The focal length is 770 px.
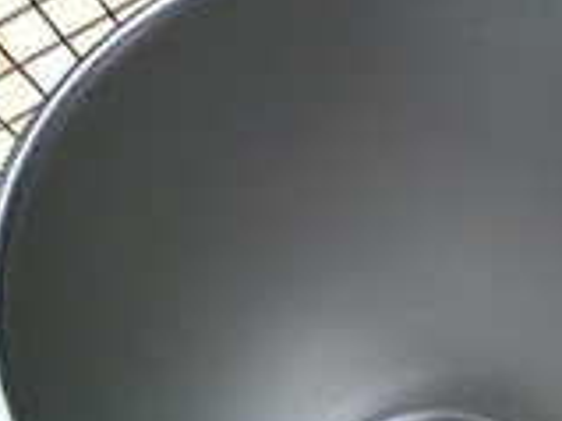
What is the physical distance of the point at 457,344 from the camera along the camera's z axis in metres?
0.118

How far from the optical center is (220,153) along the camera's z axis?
0.296 ft

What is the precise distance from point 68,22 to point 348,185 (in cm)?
26.9

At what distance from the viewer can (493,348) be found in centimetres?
11.5

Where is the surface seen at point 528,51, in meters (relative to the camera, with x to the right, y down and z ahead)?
(0.029, -0.019, 0.087)

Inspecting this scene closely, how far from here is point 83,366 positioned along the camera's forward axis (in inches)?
3.00

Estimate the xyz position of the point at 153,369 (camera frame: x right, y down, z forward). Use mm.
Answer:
(-14, 18, 89)

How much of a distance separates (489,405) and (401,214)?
0.039m

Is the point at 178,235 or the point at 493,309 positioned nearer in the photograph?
the point at 178,235

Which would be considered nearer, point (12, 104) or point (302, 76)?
point (302, 76)

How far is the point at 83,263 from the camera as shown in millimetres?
78

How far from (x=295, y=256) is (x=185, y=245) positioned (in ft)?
0.057

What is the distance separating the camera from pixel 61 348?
0.240 ft

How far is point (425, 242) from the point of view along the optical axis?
107 mm

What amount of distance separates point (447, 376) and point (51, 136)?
0.075 meters

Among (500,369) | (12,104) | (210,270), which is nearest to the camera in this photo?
(210,270)

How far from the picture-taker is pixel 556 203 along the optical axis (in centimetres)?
9.6

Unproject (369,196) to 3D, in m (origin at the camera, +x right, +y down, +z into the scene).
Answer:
(0.012, -0.002, 0.101)

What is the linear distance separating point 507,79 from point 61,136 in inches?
2.00

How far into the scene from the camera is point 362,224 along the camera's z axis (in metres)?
0.103

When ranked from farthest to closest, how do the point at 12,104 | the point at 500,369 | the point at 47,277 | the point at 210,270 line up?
the point at 12,104 > the point at 500,369 > the point at 210,270 > the point at 47,277

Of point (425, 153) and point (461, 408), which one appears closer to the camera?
point (425, 153)
